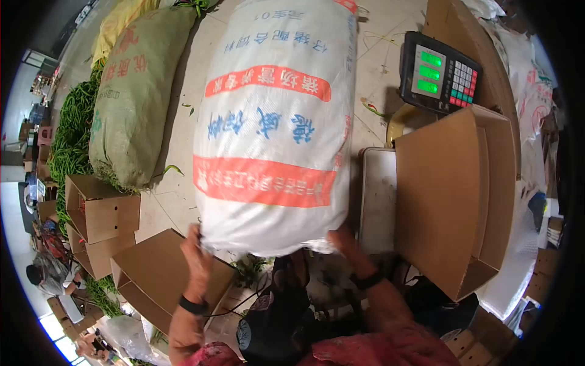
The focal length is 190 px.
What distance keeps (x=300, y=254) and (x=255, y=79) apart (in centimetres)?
51.6

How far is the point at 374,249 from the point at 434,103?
17.35 inches

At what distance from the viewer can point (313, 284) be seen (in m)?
0.62

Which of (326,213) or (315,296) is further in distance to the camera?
(315,296)

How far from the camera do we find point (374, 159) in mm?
512

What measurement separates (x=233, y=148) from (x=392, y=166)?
45.3cm

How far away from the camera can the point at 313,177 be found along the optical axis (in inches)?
14.30

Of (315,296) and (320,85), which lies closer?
(320,85)

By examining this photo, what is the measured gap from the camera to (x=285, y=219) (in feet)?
1.17

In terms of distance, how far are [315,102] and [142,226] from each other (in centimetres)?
95.0

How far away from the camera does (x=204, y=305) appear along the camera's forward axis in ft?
1.02

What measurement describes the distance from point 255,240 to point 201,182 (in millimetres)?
175

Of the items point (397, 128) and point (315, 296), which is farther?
point (315, 296)

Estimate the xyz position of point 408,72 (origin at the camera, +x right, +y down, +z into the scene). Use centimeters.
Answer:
(23.3, -19.0, 26.1)

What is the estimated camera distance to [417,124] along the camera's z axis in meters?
0.55

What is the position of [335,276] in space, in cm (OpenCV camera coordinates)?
(18.3, 38.4, 60.2)

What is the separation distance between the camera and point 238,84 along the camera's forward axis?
338 mm

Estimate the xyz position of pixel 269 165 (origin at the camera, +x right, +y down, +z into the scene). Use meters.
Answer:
(-0.028, -0.012, 0.321)

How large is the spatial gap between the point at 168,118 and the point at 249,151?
585 mm

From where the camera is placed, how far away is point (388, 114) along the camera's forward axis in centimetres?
59.6

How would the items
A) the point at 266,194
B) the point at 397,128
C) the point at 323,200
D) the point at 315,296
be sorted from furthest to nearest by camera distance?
1. the point at 315,296
2. the point at 397,128
3. the point at 323,200
4. the point at 266,194

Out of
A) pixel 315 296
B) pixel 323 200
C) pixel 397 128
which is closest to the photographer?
pixel 323 200

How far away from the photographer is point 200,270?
1.035ft
